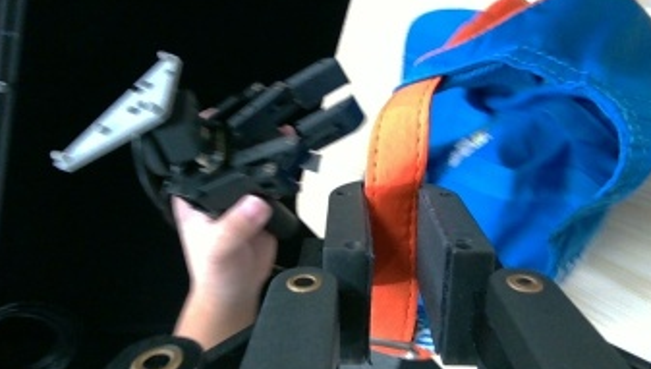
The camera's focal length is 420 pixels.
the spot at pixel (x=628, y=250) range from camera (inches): 6.8
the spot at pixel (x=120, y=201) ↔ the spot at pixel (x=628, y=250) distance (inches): 44.4
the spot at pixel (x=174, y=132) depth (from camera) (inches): 10.1
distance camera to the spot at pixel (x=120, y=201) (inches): 43.1
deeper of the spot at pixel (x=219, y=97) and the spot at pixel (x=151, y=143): spot at pixel (x=219, y=97)
